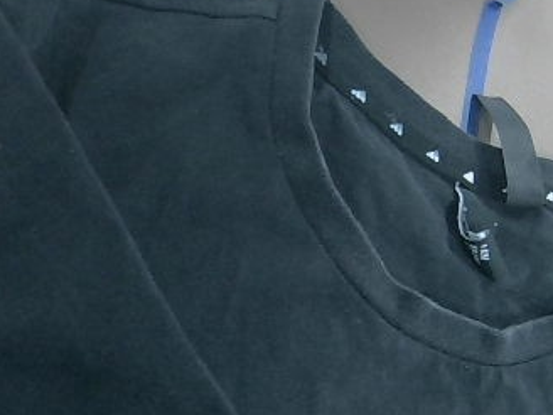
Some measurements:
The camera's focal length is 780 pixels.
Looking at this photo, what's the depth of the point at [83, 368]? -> approximately 20.2 cm
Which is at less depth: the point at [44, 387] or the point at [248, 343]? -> the point at [44, 387]
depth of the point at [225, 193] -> approximately 26.7 cm
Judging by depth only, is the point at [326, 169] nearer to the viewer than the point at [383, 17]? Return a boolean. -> true
